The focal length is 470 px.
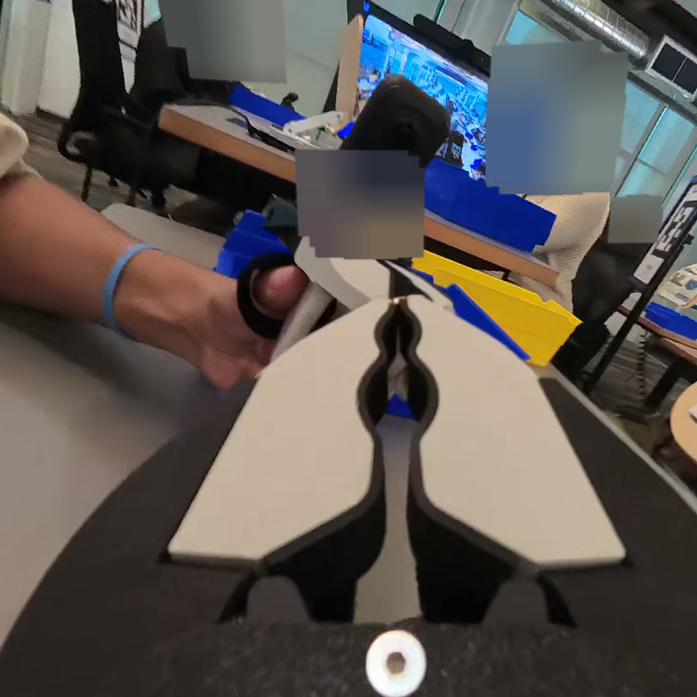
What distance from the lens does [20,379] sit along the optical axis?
337 millimetres

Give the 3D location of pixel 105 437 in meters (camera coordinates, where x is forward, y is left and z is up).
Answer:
(0.315, 0.146, -0.054)

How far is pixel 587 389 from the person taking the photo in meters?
1.235

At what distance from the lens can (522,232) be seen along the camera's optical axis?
1024 millimetres

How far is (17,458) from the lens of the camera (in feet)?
0.920

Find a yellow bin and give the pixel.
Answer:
(503,310)

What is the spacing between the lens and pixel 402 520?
33.6 centimetres

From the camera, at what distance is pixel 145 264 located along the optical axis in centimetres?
32.9

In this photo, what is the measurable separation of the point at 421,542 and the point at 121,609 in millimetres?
41

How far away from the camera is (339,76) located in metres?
1.230

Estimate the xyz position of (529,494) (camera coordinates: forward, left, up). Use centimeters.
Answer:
(6.9, -2.8, -2.2)

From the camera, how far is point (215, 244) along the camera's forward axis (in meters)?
0.731
